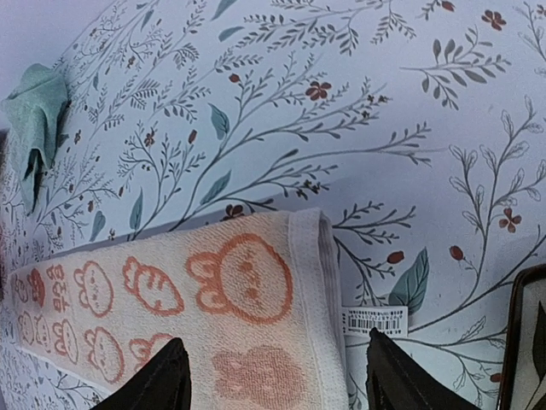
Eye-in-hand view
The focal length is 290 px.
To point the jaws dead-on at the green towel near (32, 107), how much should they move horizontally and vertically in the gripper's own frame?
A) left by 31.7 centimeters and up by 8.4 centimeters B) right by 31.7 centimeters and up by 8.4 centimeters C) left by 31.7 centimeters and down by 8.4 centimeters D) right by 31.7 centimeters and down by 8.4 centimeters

A

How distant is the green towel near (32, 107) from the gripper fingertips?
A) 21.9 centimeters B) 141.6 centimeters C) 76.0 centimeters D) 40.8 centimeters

D

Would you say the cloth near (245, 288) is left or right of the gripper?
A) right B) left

B

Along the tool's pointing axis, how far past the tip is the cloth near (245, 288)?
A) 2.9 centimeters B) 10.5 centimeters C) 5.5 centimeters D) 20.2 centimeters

C

